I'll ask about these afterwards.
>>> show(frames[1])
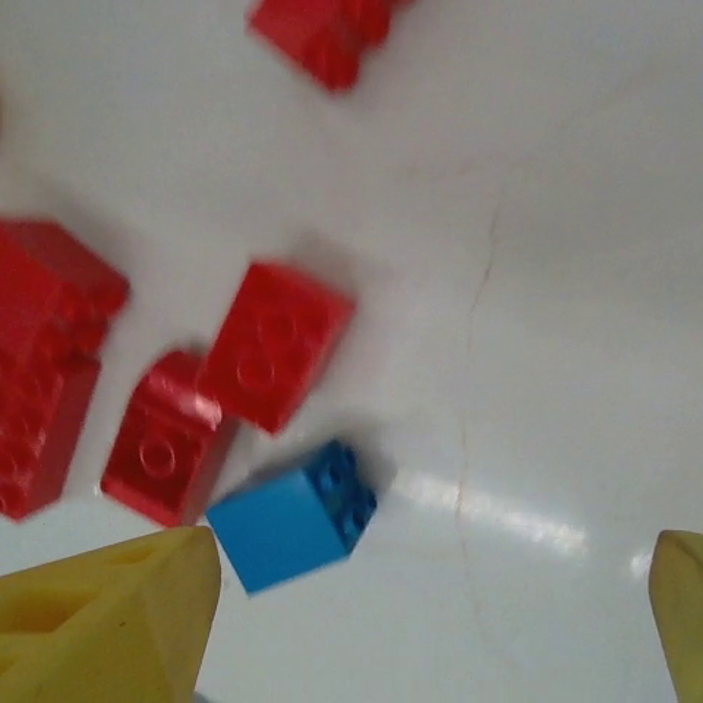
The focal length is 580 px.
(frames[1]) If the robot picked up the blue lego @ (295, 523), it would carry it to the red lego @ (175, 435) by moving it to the left in the frame.
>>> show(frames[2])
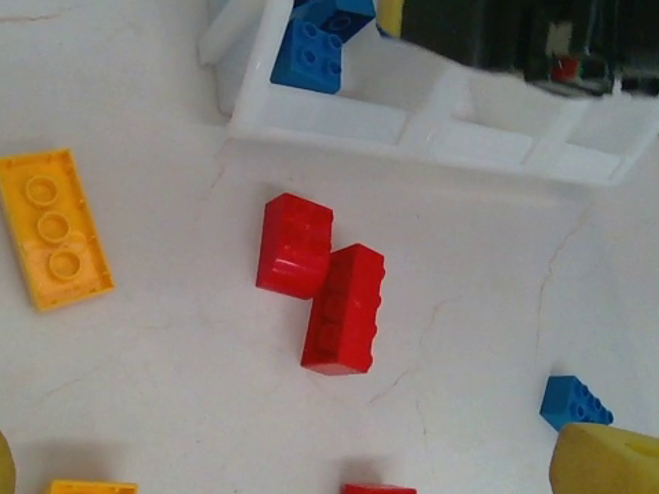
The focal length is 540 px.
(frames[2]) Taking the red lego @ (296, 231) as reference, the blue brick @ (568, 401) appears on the right side in the photo.
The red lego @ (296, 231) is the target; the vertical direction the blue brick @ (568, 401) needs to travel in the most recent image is up.
